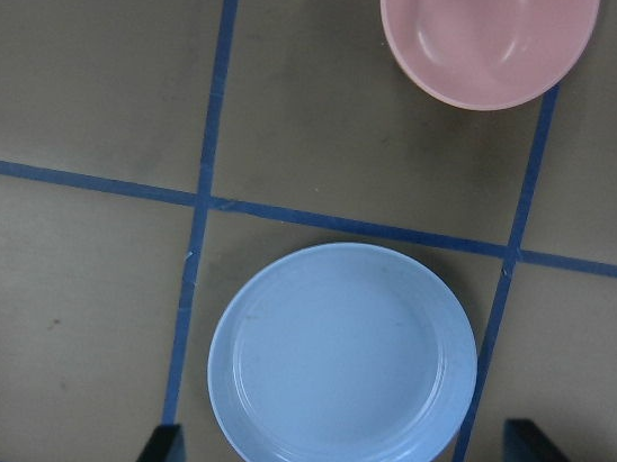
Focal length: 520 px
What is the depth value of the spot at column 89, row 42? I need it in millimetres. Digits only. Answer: 368
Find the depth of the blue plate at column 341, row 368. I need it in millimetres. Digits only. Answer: 410
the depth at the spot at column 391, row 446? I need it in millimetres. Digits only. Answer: 419
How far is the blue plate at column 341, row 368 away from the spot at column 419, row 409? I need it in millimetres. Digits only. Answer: 72
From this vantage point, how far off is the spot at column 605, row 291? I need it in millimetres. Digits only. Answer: 413
